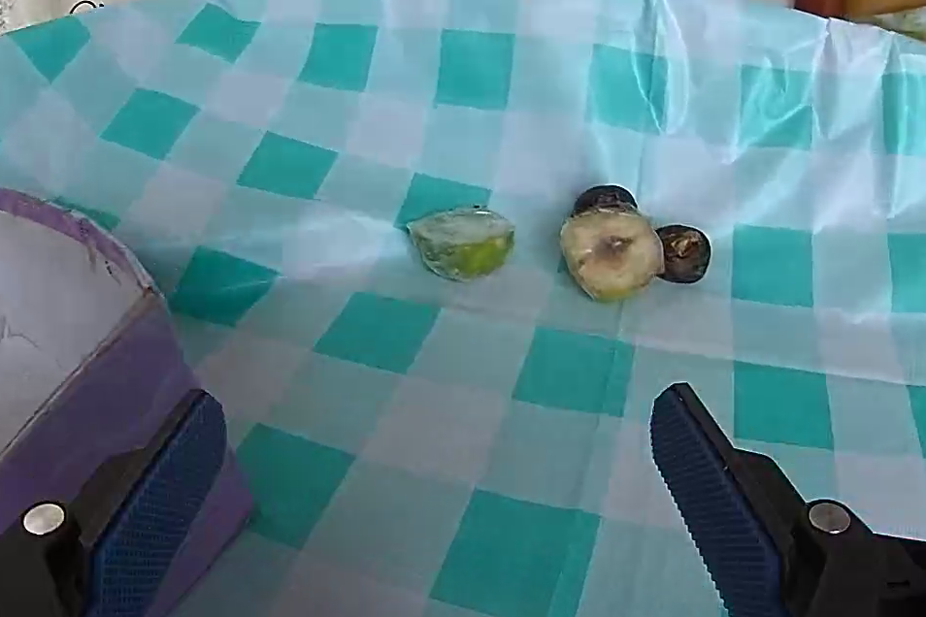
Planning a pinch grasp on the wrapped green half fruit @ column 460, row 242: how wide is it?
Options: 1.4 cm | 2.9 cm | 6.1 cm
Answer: 6.1 cm
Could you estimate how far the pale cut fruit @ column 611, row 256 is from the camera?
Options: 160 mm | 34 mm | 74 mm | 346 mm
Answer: 346 mm
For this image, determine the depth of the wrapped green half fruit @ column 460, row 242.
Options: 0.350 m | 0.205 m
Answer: 0.350 m
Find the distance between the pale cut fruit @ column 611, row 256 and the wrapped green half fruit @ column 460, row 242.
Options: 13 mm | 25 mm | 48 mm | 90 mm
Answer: 90 mm
